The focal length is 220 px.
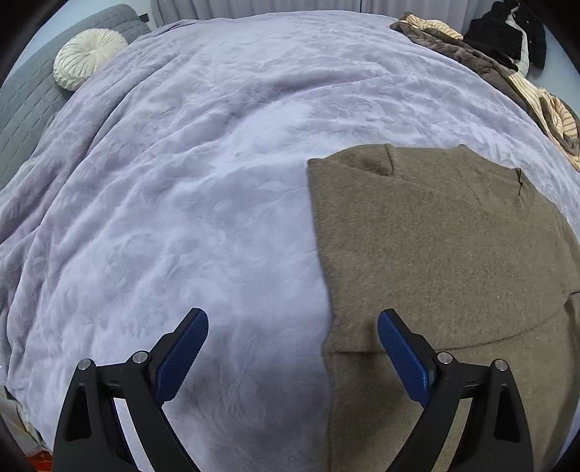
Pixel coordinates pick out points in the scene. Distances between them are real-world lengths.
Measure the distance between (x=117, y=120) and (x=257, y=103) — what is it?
1.135ft

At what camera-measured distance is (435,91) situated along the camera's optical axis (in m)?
0.23

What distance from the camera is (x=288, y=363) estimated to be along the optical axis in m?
0.14

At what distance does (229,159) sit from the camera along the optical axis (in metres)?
0.22

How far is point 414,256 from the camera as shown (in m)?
0.15

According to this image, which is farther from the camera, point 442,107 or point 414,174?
point 442,107

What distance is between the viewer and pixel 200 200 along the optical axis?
7.74 inches

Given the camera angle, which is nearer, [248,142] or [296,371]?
[296,371]

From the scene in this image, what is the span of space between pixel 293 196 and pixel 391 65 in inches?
14.73

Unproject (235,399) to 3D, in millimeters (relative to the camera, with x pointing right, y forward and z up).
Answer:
(-40, 130, -110)

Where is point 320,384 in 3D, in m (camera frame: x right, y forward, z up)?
(0.020, 0.132, -0.094)

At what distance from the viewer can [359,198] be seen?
0.17m

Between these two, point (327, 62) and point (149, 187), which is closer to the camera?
point (149, 187)

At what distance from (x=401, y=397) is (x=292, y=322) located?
0.322 feet

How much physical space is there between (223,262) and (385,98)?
0.28 metres

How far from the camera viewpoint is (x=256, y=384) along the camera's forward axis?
0.14m

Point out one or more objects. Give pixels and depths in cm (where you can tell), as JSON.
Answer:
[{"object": "round cream cushion", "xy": [87, 58]}, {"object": "lilac blanket", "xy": [203, 189], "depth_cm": 20.0}, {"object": "grey quilted headboard", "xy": [25, 105]}, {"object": "olive-brown knit sweater", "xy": [446, 254], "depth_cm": 14.9}]

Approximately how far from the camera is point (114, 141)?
0.24 meters
